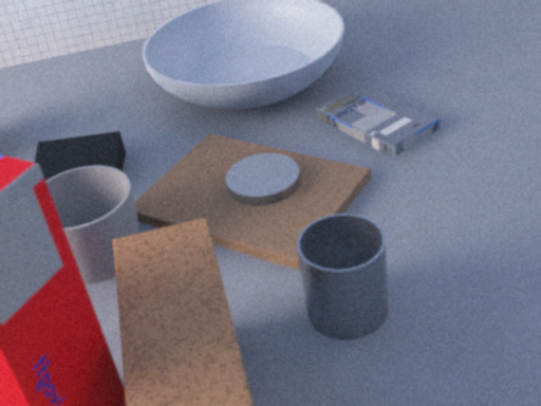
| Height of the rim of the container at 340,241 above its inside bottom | 4 centimetres |
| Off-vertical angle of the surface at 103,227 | 2 degrees |
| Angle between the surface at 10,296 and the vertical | 0 degrees |
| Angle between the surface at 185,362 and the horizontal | 0 degrees |
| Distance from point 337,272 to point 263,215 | 12 centimetres |
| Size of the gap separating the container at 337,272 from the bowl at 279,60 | 18 centimetres |
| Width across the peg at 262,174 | 5 centimetres |
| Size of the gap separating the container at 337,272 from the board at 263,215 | 2 centimetres |
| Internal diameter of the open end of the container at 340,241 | 4 centimetres |
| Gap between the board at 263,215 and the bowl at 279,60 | 2 centimetres |
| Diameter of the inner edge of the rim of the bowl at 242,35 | 16 centimetres |
